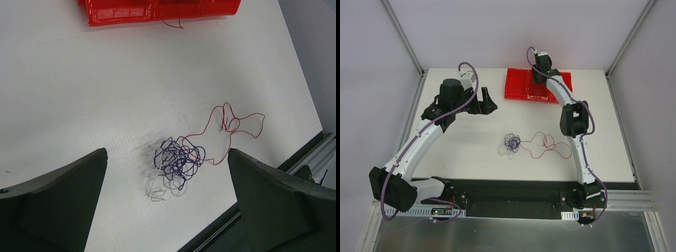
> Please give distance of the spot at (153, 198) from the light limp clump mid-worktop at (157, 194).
~9 millimetres.
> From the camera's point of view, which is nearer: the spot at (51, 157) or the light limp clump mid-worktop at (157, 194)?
The spot at (51, 157).
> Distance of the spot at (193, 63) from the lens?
~471 millimetres.
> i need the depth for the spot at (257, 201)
~101 millimetres.
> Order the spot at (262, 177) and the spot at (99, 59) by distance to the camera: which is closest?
The spot at (262, 177).
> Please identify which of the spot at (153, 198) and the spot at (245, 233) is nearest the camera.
The spot at (153, 198).
